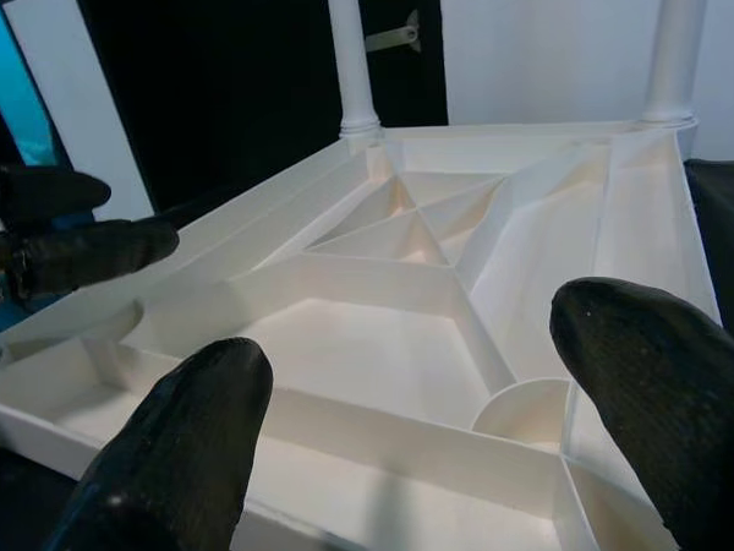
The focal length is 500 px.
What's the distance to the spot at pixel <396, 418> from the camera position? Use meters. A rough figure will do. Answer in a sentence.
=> I'd estimate 0.17 metres.
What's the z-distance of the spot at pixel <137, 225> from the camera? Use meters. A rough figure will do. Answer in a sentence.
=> The spot at pixel <137, 225> sits about 0.22 metres away.
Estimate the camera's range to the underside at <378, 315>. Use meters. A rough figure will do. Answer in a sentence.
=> It's 0.28 metres away.
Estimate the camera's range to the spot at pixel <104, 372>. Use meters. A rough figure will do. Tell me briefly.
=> Roughly 0.24 metres.
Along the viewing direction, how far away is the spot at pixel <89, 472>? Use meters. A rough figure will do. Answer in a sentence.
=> It's roughly 0.06 metres from the lens.
